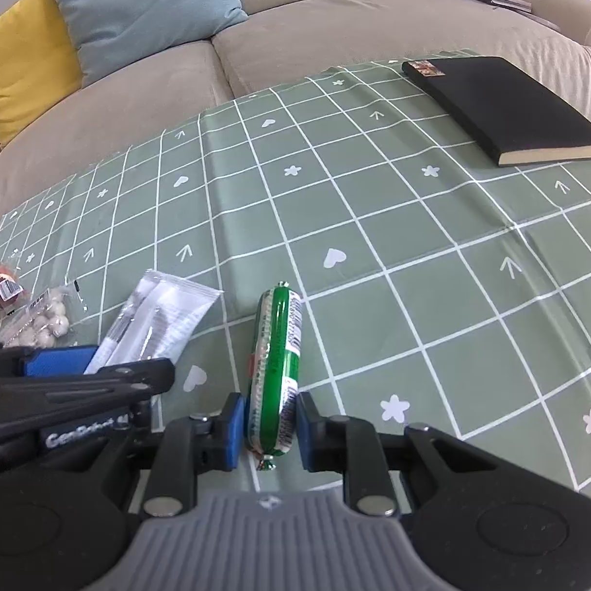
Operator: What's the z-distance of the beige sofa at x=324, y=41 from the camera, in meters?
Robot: Roughly 0.429m from the viewpoint.
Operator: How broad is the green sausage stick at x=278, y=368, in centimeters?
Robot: About 1.9cm across.
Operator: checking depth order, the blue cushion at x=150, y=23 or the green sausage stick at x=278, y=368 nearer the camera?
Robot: The green sausage stick, by the look of it.
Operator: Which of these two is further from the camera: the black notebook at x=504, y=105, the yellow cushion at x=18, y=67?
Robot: It's the yellow cushion.
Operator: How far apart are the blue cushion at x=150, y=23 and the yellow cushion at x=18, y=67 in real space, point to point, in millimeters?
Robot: I'd say 418mm.
